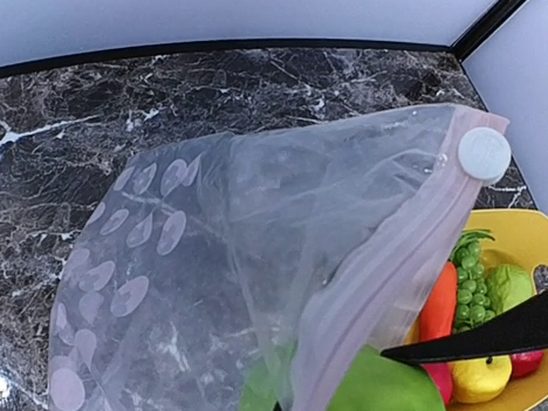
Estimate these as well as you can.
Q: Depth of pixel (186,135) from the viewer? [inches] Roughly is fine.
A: 17
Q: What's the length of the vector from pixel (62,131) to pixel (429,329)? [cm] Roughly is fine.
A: 45
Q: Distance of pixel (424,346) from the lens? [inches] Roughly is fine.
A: 4
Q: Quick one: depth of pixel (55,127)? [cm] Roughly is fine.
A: 38
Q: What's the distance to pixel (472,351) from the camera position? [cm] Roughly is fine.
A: 10
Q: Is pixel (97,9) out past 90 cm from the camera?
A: No
